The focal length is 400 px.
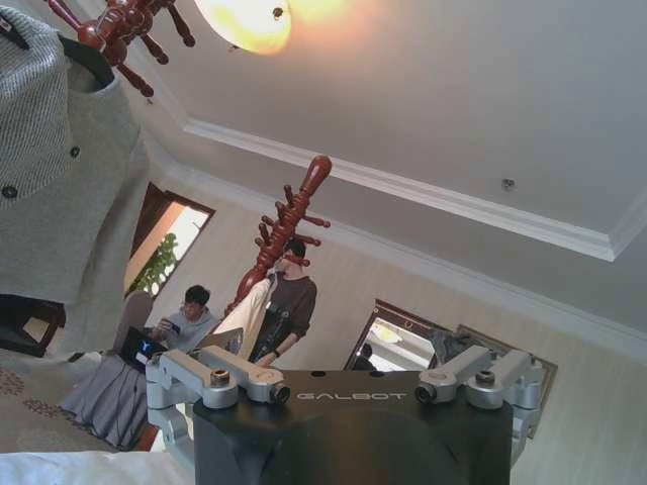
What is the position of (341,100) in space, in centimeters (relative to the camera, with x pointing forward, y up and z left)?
(269.5, 98.9, -15.2)

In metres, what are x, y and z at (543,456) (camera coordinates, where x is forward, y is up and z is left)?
(2.943, -1.585, -1.684)

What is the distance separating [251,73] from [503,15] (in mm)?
1849

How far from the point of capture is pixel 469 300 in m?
3.610

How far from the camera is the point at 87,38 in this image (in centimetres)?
75.8

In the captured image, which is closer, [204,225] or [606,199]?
[606,199]

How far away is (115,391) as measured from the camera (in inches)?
102.78

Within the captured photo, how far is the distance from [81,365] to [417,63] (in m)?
3.782

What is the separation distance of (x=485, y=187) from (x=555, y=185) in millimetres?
449

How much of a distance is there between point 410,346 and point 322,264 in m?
1.246

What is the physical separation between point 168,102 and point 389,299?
9.721ft

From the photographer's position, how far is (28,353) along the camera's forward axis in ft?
10.501

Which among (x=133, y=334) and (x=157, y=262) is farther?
(x=157, y=262)

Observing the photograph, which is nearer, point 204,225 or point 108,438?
point 108,438

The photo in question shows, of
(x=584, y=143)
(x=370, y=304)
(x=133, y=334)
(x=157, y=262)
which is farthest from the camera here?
(x=157, y=262)

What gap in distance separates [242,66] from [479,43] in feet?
5.785

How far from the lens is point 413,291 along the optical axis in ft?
12.442

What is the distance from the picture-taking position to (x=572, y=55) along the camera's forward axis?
164.5 cm

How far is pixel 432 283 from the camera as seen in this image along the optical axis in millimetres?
3775

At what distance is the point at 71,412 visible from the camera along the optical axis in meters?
2.576

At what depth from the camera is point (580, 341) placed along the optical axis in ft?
10.542

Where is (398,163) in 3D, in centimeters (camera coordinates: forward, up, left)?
(299.0, 62.2, -60.3)

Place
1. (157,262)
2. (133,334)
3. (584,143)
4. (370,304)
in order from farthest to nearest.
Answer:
1. (157,262)
2. (370,304)
3. (133,334)
4. (584,143)
